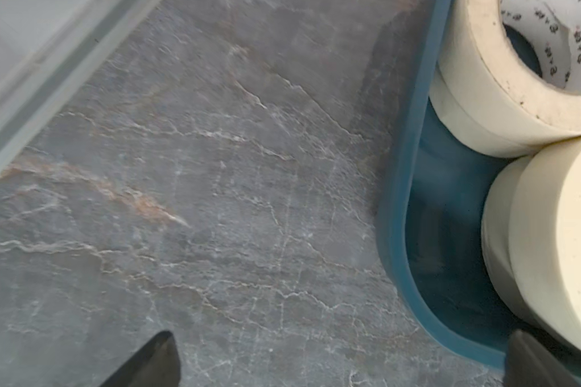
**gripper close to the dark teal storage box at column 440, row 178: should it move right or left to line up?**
right

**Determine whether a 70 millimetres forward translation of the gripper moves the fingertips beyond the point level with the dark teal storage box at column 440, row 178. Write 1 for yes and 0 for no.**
0

